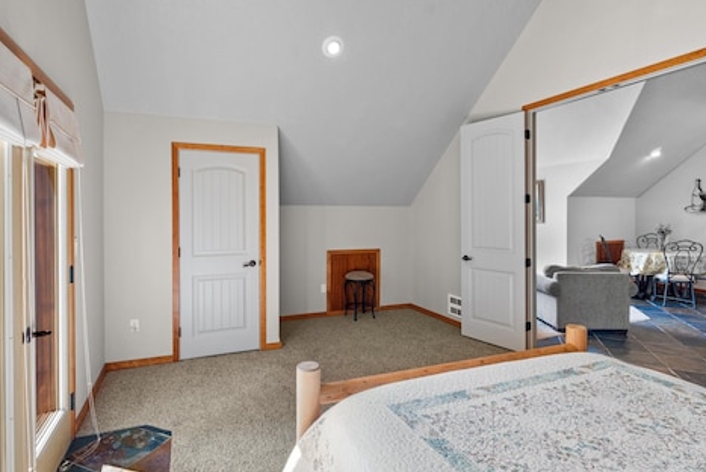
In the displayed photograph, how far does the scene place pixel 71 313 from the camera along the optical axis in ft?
8.34

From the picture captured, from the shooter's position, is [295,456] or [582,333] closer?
[295,456]

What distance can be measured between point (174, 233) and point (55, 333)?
1.46 m

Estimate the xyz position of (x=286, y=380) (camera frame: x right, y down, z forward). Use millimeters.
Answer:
(-544, 1160, 3374)

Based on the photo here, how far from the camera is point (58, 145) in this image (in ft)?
6.34

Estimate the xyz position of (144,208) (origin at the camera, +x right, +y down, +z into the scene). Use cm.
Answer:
(-185, -25, 358)

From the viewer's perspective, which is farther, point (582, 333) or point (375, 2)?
point (375, 2)

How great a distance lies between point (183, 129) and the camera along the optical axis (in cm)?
369

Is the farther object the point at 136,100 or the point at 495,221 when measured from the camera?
the point at 495,221

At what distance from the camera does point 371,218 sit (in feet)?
18.1

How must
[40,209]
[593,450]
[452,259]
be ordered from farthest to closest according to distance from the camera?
[452,259] → [40,209] → [593,450]

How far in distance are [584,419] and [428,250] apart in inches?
158

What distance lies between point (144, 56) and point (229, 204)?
143cm

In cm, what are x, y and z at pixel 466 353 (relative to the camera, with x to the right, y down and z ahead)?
(108, 111, 406)

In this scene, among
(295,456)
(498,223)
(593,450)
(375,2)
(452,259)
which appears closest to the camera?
(593,450)

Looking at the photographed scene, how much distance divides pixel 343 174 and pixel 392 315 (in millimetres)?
1914

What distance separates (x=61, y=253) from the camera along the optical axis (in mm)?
2400

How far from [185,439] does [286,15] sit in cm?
303

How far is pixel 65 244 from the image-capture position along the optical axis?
8.02ft

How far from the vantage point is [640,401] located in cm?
154

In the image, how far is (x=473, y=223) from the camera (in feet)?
14.1

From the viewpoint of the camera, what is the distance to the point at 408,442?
1.25 meters

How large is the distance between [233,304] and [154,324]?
704 millimetres
